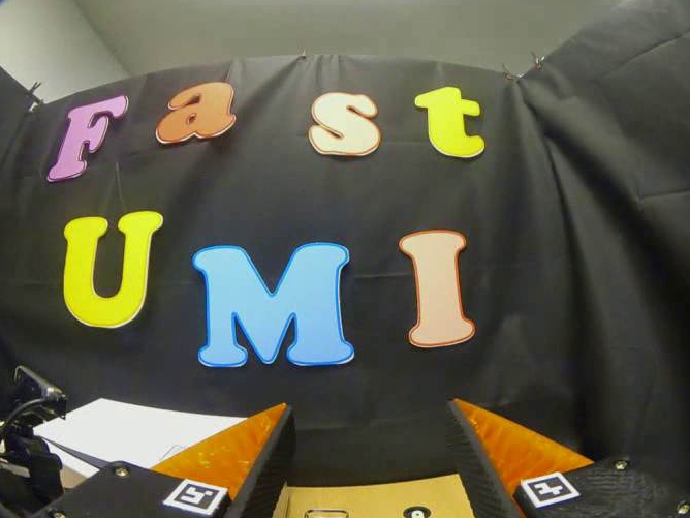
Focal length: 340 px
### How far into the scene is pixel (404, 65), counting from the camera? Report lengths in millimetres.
929 millimetres, roughly.

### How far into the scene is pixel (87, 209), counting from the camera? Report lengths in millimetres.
680 millimetres, roughly.

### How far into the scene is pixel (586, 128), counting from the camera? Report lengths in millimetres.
645 millimetres, roughly.

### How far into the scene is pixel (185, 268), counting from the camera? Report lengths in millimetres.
715 millimetres, roughly.

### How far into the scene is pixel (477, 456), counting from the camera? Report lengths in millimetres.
90 millimetres, roughly.

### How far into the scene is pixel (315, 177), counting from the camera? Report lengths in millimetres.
798 millimetres, roughly.

